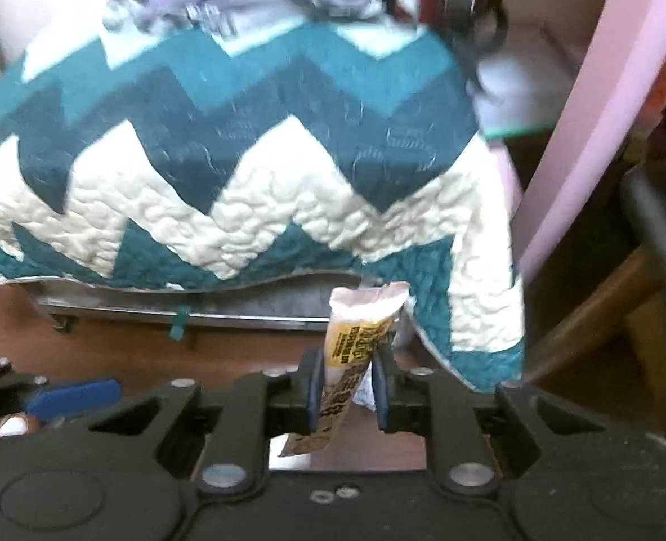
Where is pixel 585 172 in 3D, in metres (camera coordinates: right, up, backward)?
(0.203, 0.078, -0.286)

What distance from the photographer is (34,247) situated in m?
0.36

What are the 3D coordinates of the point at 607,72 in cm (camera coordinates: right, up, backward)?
(19.4, 14.0, -22.6)

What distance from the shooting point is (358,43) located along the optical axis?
0.38 m

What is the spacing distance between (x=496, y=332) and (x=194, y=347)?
439 mm

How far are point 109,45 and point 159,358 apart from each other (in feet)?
1.47

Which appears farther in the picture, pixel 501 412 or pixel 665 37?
pixel 665 37

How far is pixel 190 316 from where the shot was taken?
517 millimetres

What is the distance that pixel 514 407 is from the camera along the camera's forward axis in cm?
7.6

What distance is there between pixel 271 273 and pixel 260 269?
1.7 cm

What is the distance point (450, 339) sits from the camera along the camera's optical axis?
15.78 inches

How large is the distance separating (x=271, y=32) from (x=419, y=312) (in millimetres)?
337

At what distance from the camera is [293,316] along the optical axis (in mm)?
524

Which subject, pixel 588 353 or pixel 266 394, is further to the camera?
pixel 588 353

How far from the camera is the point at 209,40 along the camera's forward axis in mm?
391

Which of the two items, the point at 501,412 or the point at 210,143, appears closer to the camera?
the point at 501,412

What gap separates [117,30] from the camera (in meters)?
0.42
